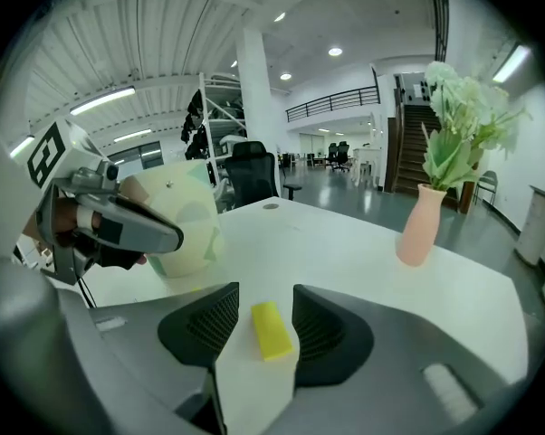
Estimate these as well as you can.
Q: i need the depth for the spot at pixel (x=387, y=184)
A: 1.90 m
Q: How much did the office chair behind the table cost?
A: Can't tell from the photo
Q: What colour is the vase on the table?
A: Pink
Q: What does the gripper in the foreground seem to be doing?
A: Reaching to pick up a small block
